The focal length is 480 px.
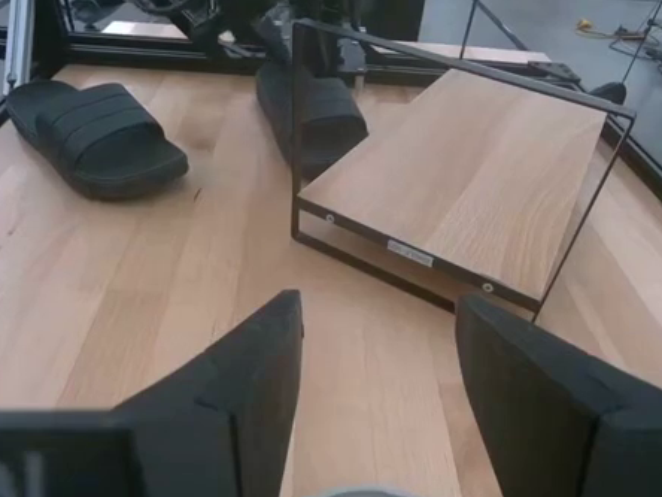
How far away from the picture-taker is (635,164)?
55.3cm

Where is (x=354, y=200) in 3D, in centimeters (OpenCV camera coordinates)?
(1.8, -3.7, 37.6)

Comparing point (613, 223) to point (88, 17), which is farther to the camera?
point (88, 17)

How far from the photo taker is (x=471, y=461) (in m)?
0.28

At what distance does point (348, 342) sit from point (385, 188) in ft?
0.38

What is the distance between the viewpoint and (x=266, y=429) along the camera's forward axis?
73mm

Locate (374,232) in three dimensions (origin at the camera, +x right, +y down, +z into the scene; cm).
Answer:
(3.3, -1.3, 36.8)

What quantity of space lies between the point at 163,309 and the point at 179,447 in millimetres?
327

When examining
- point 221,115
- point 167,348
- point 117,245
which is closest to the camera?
point 167,348

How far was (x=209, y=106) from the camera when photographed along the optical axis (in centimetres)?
59.5

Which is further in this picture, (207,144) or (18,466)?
(207,144)

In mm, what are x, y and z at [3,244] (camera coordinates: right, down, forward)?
(-264, -4, 388)

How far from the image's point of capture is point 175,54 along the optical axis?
667 millimetres

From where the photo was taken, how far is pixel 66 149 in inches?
16.88

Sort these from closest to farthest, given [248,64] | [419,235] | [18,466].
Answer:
[18,466], [419,235], [248,64]

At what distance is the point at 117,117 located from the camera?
44.4cm

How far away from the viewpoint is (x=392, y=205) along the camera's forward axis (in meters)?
0.36

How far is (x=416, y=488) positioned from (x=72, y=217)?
13.80 inches

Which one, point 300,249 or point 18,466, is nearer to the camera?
point 18,466

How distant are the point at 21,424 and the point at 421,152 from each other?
342mm

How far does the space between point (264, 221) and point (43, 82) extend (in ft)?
1.04

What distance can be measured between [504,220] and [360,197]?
0.11 meters

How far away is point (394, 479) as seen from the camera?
272mm
